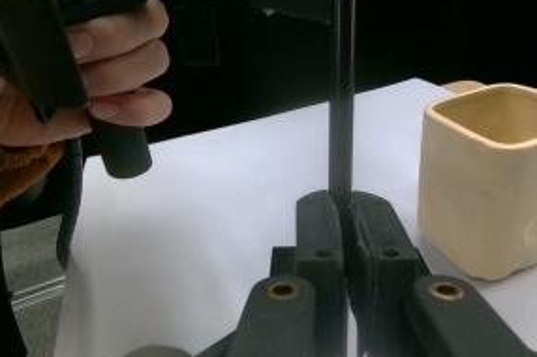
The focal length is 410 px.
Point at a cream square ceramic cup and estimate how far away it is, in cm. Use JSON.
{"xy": [502, 164], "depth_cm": 22.7}
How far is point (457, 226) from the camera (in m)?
0.275
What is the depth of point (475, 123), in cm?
29.8
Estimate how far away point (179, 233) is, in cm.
37.4
